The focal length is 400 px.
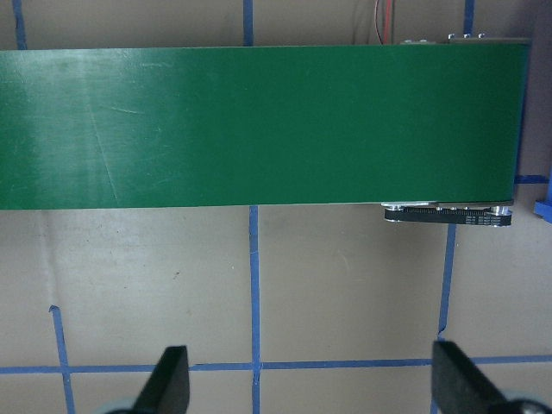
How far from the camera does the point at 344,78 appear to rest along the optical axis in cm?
37.1

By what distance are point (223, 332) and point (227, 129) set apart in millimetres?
264

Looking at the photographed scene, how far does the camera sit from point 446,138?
0.387 m

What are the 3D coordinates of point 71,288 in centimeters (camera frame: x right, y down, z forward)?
(-25.2, 9.9, 48.8)

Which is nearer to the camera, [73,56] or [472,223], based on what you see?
[73,56]

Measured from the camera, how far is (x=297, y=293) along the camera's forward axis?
49.6 cm

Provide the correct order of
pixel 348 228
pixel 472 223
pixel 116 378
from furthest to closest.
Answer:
pixel 116 378
pixel 348 228
pixel 472 223

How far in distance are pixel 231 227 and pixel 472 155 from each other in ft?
0.883

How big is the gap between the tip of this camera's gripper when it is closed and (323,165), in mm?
252

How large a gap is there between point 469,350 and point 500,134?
289 mm

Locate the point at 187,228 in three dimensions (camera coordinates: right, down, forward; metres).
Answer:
(-0.107, 0.025, 0.475)

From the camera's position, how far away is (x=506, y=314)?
507 mm

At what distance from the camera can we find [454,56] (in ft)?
1.210

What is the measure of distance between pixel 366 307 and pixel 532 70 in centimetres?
33.1

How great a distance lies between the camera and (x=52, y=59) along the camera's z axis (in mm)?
362

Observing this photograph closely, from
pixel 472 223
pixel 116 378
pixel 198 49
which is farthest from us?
pixel 116 378

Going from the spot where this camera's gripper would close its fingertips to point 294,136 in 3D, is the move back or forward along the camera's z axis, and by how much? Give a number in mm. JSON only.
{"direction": "forward", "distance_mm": 223}

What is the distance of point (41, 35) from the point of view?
16.65 inches

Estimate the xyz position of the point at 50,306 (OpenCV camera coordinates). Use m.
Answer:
(-0.280, 0.123, 0.493)

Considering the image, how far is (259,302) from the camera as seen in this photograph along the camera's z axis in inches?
19.57

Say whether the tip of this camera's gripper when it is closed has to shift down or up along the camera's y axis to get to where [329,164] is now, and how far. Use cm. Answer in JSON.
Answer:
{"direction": "up", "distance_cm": 9.9}

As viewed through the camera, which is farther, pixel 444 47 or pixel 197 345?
pixel 197 345

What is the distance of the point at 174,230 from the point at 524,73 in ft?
1.310

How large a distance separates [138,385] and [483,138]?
0.502 metres

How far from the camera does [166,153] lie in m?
0.384

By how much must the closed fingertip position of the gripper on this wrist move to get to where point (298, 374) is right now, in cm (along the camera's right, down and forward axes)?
(1.6, 16.0, 36.1)
